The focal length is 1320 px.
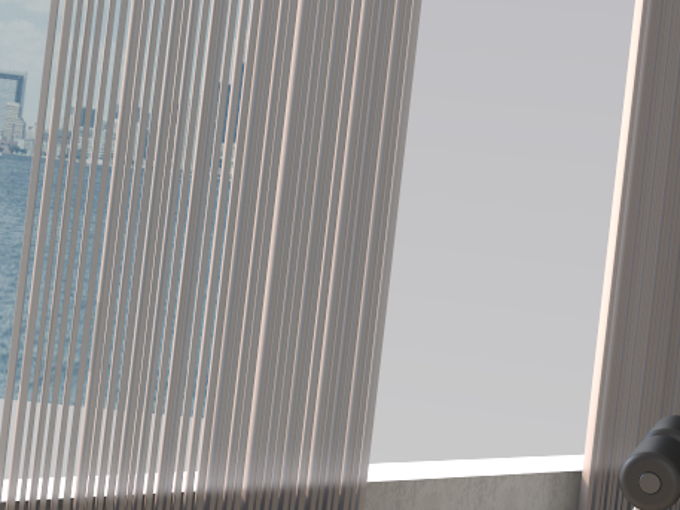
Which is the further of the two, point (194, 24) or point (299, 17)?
point (299, 17)

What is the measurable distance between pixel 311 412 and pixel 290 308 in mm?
290

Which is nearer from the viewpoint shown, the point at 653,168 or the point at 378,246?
the point at 378,246

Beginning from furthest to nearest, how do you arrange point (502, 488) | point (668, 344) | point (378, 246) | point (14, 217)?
point (14, 217)
point (668, 344)
point (502, 488)
point (378, 246)

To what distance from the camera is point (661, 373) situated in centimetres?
440

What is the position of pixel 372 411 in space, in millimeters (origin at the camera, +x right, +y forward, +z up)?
(84, 3592, -417)

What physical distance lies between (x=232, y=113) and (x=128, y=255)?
17.3 inches

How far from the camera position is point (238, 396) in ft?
10.8

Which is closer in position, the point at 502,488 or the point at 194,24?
the point at 194,24

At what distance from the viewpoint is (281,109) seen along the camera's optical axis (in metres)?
3.28

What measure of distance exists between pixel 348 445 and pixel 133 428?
0.70 metres

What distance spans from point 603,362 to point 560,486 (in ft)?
1.36

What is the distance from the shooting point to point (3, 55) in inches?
1240

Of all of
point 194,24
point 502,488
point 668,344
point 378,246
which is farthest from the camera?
point 668,344

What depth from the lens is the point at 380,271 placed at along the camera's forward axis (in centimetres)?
356

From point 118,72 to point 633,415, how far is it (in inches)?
85.9

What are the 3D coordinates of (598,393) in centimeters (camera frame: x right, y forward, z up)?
(80, 421, -42)

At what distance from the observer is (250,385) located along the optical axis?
10.9 ft

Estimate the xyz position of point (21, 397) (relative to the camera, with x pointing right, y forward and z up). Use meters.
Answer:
(-0.71, 2.90, -0.32)

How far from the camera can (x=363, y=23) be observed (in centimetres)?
345

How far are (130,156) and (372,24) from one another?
814mm

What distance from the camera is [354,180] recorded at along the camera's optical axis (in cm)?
347

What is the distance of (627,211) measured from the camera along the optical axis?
4.21 m
